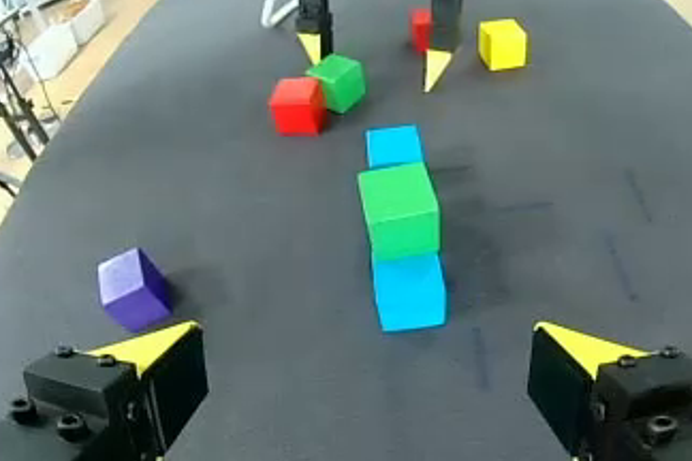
To bring the red cube at (295, 101) to the green cube at (400, 203), should the robot move it toward the left or the right side of the image? right
Tell me whether the purple cube at (135, 293) has to head closer to the camera or farther from the camera to reach the yellow cube at (500, 37). farther
To be horizontally centred in the wrist-camera photo, does the yellow cube at (500, 37) need to move right or left? left
Which way along the image's horizontal axis does the red cube at (295, 101) need to go to meet the purple cube at (135, 293)? Reply with left or right. left
Is the blue cube at (409, 284) narrower than 1 cm or not? no
In this wrist-camera image, is the red cube at (295, 101) farther from the camera than the green cube at (400, 203) or closer to it? farther
